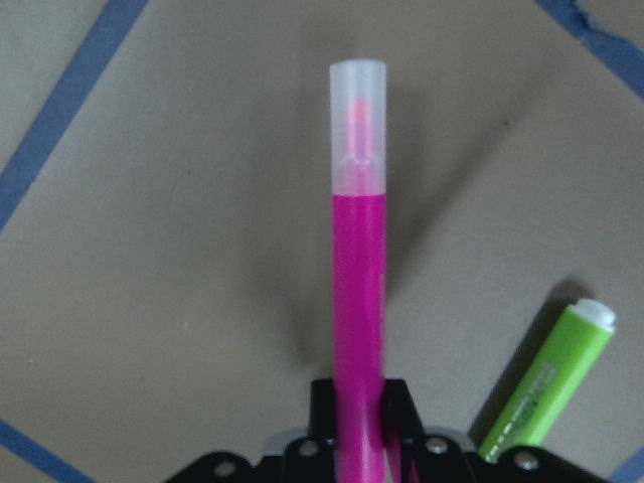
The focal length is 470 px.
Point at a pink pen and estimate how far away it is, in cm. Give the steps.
Pixel: (358, 81)
Edges: (334, 271), (384, 271)
Apparent size = 384 - 334 = 50 px
Actual size ≈ 1.5 cm
Depth = focal length × actual size / apparent size = 470 × 1.5 / 50 = 14.1 cm
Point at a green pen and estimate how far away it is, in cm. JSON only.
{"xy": [585, 327], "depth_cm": 14.9}
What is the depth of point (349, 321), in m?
0.14
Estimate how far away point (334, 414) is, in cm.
13.3
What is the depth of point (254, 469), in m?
0.11
